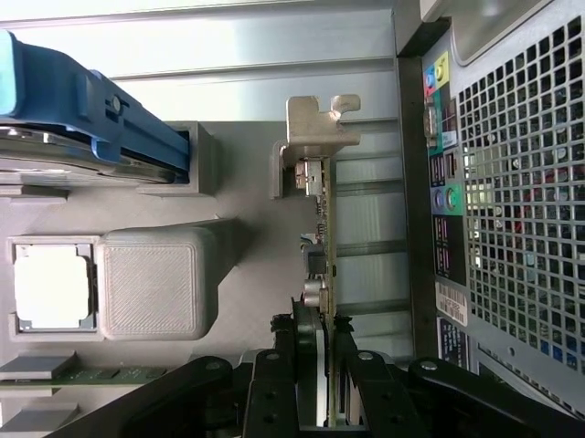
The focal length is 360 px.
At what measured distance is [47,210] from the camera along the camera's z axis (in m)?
0.227

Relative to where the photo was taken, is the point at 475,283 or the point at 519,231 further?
the point at 475,283

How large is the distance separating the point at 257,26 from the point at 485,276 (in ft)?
0.655

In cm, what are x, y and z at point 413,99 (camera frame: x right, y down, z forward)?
(7.3, -7.4, 21.5)

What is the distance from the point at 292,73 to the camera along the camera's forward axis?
23.1cm

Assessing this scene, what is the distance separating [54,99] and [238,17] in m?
0.186

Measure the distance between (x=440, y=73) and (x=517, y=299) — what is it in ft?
0.404

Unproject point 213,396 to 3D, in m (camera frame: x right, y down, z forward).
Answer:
(-0.020, 0.045, 0.093)

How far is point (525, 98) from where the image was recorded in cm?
13.3

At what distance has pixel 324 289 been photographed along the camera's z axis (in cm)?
15.4

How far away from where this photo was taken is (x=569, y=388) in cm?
12.0

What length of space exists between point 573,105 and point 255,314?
19.1cm

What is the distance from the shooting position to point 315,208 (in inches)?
9.08

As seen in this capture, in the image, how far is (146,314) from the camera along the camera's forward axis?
9.1 centimetres

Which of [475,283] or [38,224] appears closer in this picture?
[475,283]

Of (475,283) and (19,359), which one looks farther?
(19,359)

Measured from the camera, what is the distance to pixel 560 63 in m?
0.113

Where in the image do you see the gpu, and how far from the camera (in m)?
[322, 265], 0.157 m
